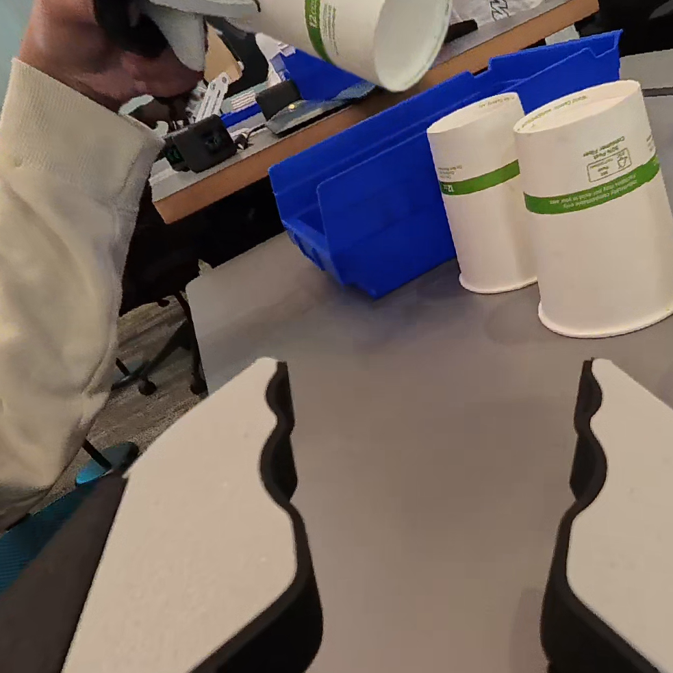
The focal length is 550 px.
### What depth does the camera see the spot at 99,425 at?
Roughly 103.7 in.

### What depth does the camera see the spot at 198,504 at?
Roughly 3.4 in.

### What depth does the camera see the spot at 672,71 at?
Roughly 26.3 in.

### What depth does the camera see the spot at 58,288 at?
Roughly 18.0 in.

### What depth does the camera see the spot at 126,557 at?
Roughly 3.1 in.

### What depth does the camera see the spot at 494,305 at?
Roughly 14.5 in.

